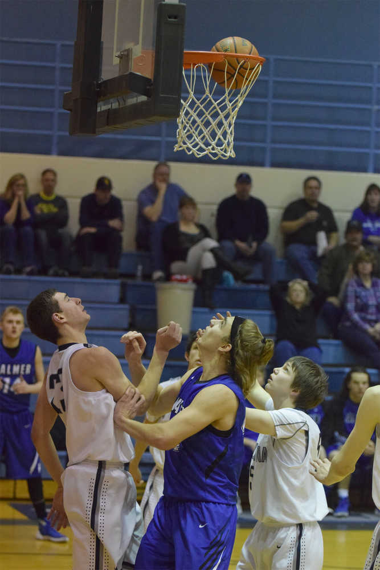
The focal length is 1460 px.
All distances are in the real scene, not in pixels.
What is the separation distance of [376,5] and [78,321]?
1620 centimetres

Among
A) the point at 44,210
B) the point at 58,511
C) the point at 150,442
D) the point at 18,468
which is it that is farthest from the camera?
the point at 44,210

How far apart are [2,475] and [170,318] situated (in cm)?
324

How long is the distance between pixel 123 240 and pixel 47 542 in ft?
31.4

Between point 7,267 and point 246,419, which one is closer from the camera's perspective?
point 246,419

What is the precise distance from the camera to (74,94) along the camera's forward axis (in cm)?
747

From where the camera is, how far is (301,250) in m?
19.9

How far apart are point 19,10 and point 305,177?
4.88 meters

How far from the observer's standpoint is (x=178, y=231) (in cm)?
1872

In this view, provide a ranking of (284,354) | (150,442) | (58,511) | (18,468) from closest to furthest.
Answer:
(150,442) < (58,511) < (18,468) < (284,354)

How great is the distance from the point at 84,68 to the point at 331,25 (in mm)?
15501

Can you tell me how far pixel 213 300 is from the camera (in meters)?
18.9

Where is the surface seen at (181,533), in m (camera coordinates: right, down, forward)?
(-0.04, 1.02, 6.02)

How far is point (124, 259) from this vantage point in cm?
2048

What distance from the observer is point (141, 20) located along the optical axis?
7258mm

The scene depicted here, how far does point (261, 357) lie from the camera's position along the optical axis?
6.47 metres

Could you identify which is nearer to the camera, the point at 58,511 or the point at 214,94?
the point at 58,511

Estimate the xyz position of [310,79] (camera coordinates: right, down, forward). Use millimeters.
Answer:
(1904, -3238, 23078)

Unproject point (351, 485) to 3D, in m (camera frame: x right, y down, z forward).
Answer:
(1.64, 2.04, 14.88)

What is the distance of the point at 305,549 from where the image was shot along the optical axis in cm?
702

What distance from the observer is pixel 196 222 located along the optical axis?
19484 millimetres

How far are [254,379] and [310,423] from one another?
31.1 inches

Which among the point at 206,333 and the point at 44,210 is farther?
the point at 44,210
